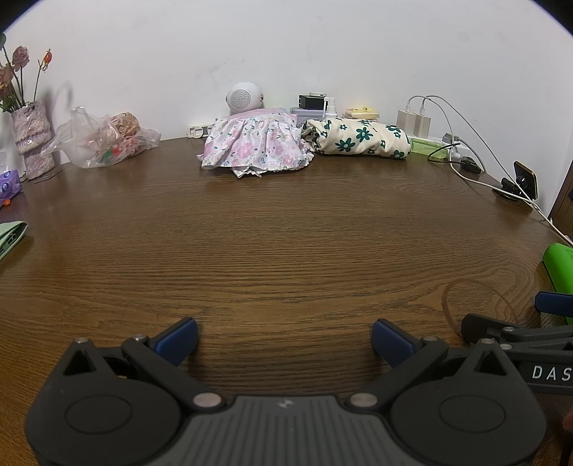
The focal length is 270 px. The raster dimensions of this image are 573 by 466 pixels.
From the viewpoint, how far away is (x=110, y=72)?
46.4cm

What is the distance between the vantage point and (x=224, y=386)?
0.129m

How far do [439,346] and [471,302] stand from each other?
0.438ft

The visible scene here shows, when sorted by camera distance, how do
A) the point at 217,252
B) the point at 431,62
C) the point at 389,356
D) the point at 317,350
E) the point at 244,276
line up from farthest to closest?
the point at 431,62 → the point at 217,252 → the point at 244,276 → the point at 317,350 → the point at 389,356

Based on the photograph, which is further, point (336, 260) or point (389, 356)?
point (336, 260)

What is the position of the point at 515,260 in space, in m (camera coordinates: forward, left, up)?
(0.217, -0.257, -0.001)

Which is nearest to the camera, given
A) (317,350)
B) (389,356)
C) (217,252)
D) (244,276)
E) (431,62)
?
(389,356)

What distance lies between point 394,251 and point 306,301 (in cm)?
10.1

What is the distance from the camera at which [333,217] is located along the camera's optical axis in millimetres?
267

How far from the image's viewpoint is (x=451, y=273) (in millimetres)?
201

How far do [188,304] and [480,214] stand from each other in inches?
14.78

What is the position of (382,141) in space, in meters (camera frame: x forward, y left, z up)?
(0.420, -0.170, 0.211)

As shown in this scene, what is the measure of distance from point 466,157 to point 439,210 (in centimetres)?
34.3

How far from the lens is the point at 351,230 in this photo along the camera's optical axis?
24.9 centimetres

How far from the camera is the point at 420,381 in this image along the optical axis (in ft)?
0.227

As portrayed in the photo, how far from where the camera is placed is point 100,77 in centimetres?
46.4

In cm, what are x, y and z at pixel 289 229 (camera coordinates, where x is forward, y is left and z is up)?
(24.8, -0.2, 2.8)

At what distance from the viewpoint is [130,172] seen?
15.75 inches

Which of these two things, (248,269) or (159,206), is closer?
(248,269)

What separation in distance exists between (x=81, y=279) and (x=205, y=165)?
0.736ft

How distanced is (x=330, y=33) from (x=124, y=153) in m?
0.553

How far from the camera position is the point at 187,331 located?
0.133 metres

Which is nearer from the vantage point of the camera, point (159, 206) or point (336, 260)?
point (336, 260)
